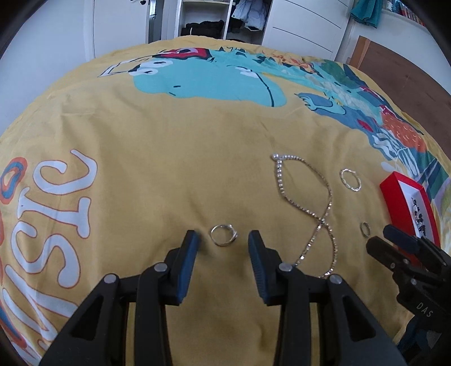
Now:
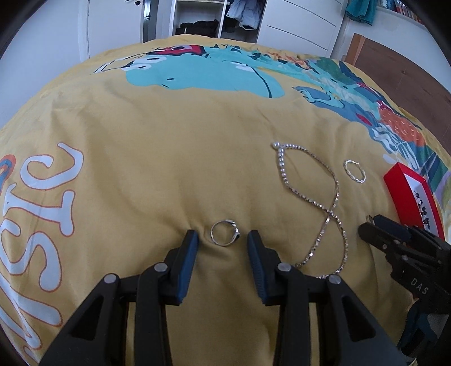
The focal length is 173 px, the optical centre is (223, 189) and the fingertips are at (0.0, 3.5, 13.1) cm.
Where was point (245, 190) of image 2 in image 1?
[244, 197]
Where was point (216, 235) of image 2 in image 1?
[215, 237]
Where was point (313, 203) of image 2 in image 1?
[306, 212]
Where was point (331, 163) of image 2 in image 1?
[327, 173]
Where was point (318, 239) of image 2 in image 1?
[309, 244]
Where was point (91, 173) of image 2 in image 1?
[105, 181]
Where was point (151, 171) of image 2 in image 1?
[158, 179]
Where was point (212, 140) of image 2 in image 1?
[215, 151]
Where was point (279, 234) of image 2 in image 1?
[273, 238]
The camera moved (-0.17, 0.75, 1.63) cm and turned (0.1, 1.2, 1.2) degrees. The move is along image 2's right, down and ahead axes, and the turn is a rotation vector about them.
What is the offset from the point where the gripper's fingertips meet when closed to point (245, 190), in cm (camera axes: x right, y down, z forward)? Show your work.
Match in image 1: (244, 197)
Lens distortion: small
Corrected for the turn = (244, 197) rotated by (-0.1, -1.2, -1.2) degrees = (240, 197)
Shift in y = 197 - 190 = 7 px, too small to triangulate
Depth by eye ≈ 13.0 cm
Right of the camera = (x - centre x) · depth / focal length = (245 - 223) · 13.0 / 173 = 1.7 cm
Down from the camera = (y - centre y) · depth / focal length = (190 - 189) · 13.0 / 173 = 0.1 cm
Offset = (right, down, depth) - fingertips = (1.7, 0.1, 13.0) - (0.0, 3.5, 13.1) = (1.7, -3.4, -0.1) cm
If I closed now, would that point be between the fingertips? no
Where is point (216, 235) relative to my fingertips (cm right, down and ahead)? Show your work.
Match in image 1: (215, 237)
Lens distortion: small
Corrected for the turn = (215, 237) rotated by (-0.1, -1.2, -1.2) degrees = (212, 238)
Shift in x = 212 - 216 = -4 px, too small to triangulate
Depth by eye ≈ 10.6 cm
Right of the camera = (x - centre x) · depth / focal length = (216 - 223) · 10.6 / 173 = -0.4 cm
Down from the camera = (y - centre y) · depth / focal length = (235 - 189) · 10.6 / 173 = 2.8 cm
Offset = (right, down, depth) - fingertips = (-0.4, 2.8, 10.6) - (0.0, 3.5, 13.1) = (-0.4, -0.7, -2.5) cm
If I closed now, would that point be between the fingertips? maybe
